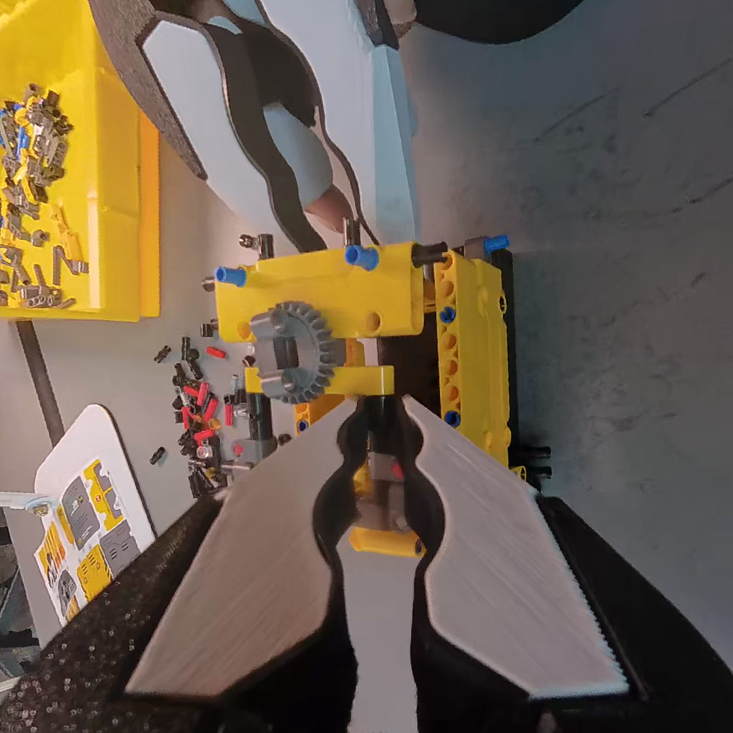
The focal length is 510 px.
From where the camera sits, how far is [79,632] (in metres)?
0.067

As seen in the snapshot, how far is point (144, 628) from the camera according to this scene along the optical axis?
0.221 ft

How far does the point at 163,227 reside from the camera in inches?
14.95

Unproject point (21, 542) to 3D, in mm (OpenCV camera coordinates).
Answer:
(-361, 192, 526)

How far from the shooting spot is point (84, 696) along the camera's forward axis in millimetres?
58

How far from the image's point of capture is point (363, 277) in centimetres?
14.5

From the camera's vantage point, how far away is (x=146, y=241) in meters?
0.369

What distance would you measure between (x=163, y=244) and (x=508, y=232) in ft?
0.829

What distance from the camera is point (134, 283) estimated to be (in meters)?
0.348

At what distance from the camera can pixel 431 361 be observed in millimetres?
174

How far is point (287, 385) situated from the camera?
14.3cm

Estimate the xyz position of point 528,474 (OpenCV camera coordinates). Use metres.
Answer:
(0.069, 0.047, 0.205)

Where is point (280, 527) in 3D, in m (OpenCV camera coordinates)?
(-0.015, 0.029, 0.087)
